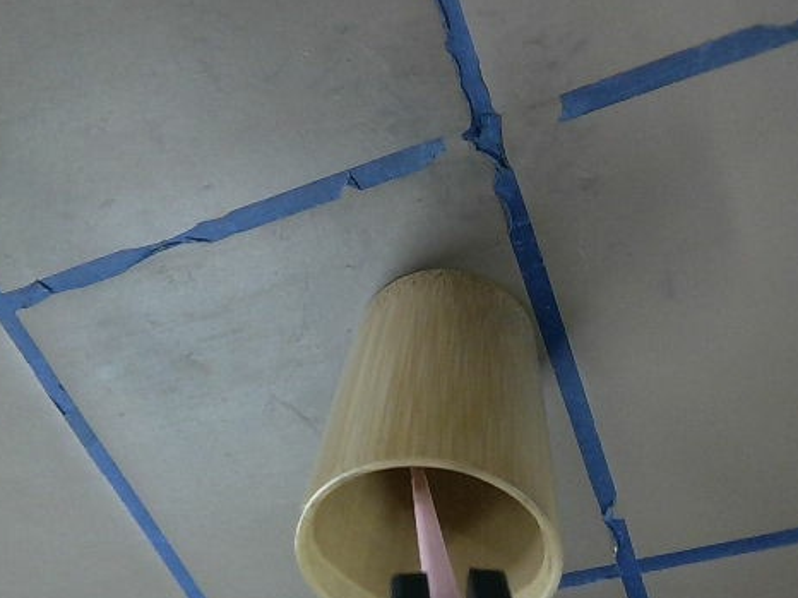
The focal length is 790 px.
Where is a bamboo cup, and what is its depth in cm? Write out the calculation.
Position in the image: (440, 386)
Edges: (316, 462), (546, 437)
Size in pixels = sqrt((546 - 316)^2 + (462 - 437)^2) = 231 px
Real size ≈ 8.0 cm
Distance = focal length * real size / size in pixels = 790 * 8.0 / 231 = 27.4 cm
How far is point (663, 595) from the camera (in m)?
0.418
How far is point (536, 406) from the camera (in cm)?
28.9
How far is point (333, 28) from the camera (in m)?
0.294
